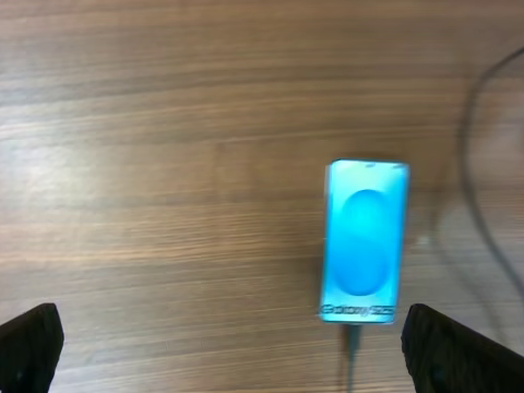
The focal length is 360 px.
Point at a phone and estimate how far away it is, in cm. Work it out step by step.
Position in the image: (365, 183)
Edge pixels: (359, 324), (368, 160)
Size in the image = √((368 - 359)² + (324 - 160)²) = 164 px
True size ≈ 14.5 cm
Distance = focal length × true size / size in the image = 360 × 14.5 / 164 = 31.8 cm
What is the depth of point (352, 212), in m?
0.306
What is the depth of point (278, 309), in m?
0.316
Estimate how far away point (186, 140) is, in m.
0.298
